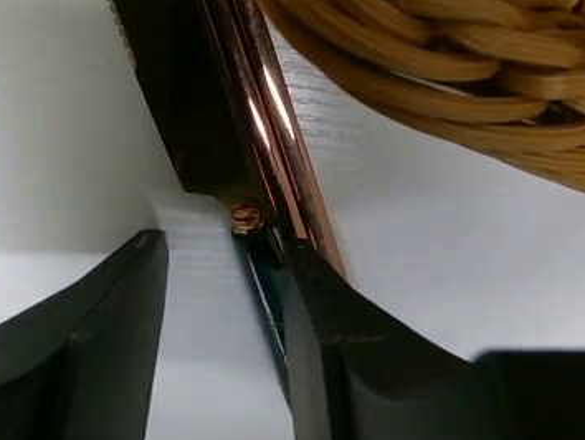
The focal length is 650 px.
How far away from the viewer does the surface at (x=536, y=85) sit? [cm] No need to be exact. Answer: 7 centimetres
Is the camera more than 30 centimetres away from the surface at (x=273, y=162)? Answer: No
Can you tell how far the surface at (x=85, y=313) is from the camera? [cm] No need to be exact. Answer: 9 centimetres
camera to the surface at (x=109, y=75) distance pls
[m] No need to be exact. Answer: 0.12 metres
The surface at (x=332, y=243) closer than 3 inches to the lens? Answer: No
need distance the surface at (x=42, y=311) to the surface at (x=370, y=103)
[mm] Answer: 58 millimetres
